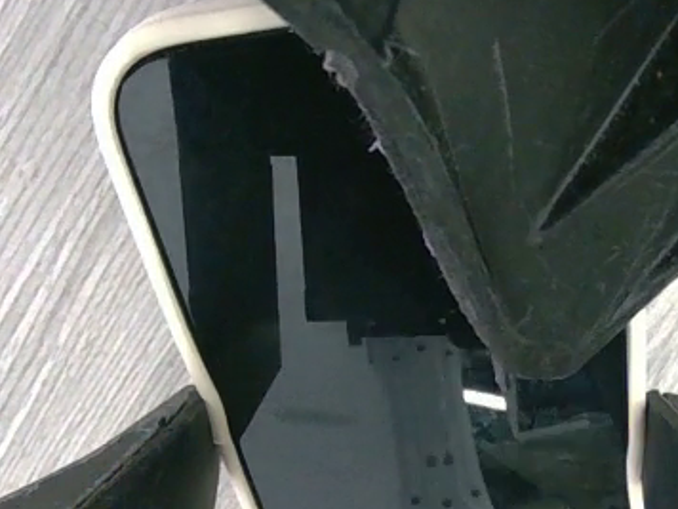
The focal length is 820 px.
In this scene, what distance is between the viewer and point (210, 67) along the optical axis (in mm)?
114

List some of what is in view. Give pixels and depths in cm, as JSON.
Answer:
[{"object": "cream phone case", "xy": [153, 258], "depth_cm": 12.8}]

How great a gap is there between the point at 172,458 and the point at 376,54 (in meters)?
0.074

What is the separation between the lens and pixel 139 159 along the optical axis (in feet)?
0.396

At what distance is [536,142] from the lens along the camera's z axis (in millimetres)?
78

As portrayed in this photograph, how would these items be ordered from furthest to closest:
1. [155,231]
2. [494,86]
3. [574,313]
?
[155,231]
[574,313]
[494,86]

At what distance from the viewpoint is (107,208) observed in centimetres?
25.0

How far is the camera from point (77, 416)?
0.258m

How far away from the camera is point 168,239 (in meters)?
0.126

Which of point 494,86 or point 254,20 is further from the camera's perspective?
point 254,20

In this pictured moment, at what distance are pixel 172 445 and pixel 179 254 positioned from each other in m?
0.028

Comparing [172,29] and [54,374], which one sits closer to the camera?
[172,29]

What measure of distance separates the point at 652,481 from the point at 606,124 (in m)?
0.080

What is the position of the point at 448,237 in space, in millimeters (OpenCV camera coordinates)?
(12, -2, 86)

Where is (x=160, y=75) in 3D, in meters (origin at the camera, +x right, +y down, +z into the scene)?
(-0.023, -0.024, 0.115)

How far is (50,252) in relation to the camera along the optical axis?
25.6 centimetres

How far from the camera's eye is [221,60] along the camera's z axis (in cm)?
11.4

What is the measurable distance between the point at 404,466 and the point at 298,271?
0.041 metres
